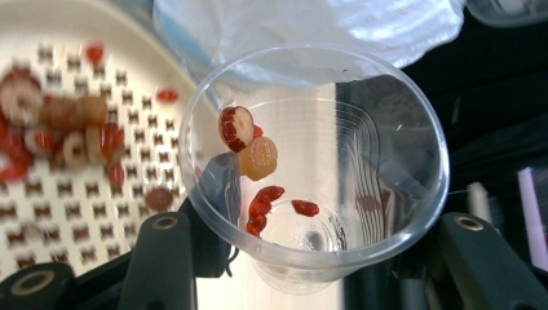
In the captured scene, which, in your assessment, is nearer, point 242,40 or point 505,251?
point 505,251

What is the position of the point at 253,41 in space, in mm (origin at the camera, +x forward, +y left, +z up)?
(227, 16, 92)

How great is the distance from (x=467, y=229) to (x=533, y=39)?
1598mm

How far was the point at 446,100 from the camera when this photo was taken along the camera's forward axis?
4.930 ft

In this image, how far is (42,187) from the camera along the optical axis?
0.12 meters

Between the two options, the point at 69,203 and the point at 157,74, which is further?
the point at 157,74

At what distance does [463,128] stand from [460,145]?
5.28 inches

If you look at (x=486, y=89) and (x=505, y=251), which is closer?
(x=505, y=251)

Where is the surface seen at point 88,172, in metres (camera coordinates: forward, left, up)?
(0.138, 0.091, -0.009)

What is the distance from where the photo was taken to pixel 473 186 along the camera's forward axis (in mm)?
1670

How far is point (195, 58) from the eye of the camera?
0.931ft

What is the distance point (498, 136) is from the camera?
1.55 metres

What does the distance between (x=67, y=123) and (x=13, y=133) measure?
19mm

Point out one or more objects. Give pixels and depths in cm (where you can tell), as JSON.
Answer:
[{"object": "insert", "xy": [78, 187], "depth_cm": 13.4}, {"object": "cup", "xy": [388, 160]}]

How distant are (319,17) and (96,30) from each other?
130mm

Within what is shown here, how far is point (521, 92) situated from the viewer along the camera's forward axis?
133.4cm

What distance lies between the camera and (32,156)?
12.2 cm

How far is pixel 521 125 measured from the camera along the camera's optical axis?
1.49m
